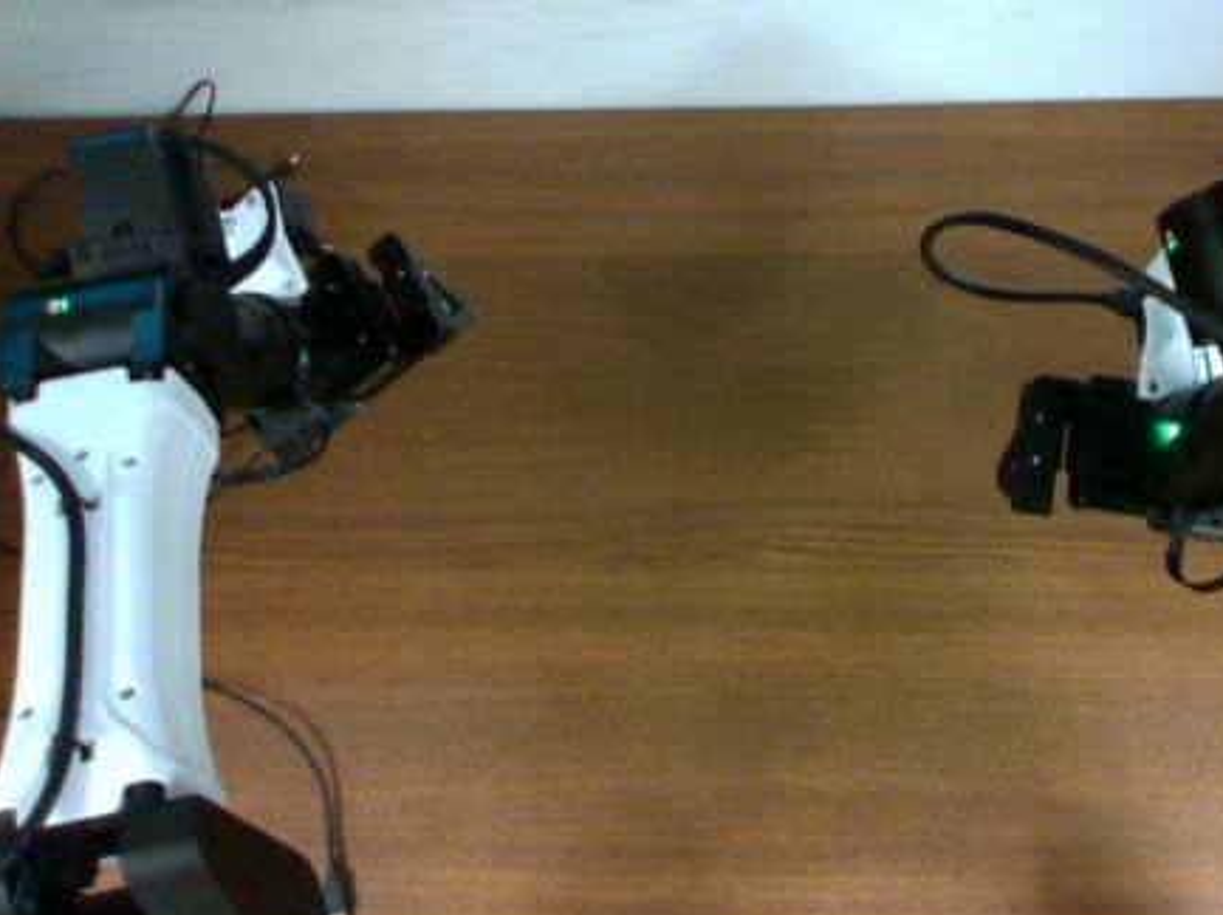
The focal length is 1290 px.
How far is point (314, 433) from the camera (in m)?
0.74
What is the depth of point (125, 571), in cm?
46.0
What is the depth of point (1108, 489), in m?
0.61
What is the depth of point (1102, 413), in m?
0.61
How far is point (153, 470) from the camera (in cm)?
48.4
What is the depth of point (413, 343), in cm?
68.7
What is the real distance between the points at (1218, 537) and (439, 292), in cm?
44.3
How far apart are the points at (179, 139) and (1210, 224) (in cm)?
45.9
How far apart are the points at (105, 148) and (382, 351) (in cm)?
15.8
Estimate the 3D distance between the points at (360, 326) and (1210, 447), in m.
0.42
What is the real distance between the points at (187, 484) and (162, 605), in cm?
6.1
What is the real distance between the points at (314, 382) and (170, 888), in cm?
31.2
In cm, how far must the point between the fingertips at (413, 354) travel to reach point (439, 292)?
5.9
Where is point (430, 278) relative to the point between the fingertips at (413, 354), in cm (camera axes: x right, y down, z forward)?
2.4, -3.6, -5.5
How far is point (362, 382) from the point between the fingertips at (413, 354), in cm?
10.5
